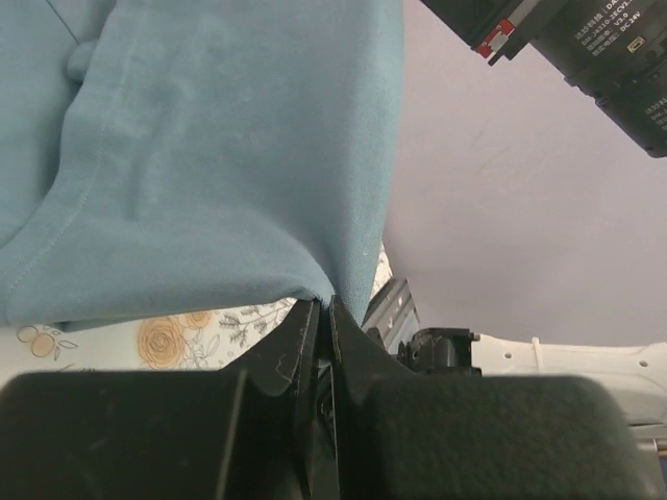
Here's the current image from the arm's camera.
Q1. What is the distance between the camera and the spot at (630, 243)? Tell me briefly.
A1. The spot at (630, 243) sits 0.597 meters from the camera.

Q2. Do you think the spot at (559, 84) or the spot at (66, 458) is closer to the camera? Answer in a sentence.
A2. The spot at (559, 84) and the spot at (66, 458) differ in depth, and the closer of them is the spot at (66, 458).

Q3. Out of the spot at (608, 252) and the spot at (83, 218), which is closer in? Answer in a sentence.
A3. Comparing the spot at (608, 252) with the spot at (83, 218), the nearer to the camera is the spot at (83, 218).

